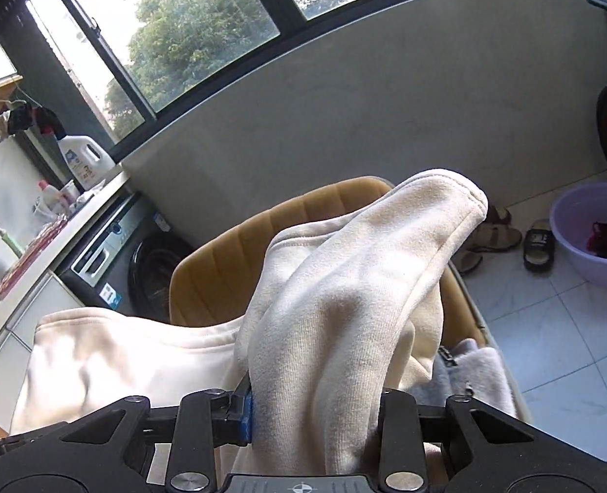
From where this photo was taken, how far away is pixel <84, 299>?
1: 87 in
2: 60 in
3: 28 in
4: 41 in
4
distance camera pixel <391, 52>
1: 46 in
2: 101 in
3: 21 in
1
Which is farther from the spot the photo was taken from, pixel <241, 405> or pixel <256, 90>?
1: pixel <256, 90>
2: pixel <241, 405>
1
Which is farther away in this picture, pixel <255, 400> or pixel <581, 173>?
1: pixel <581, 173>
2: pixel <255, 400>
1
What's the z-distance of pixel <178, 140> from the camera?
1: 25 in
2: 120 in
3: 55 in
3
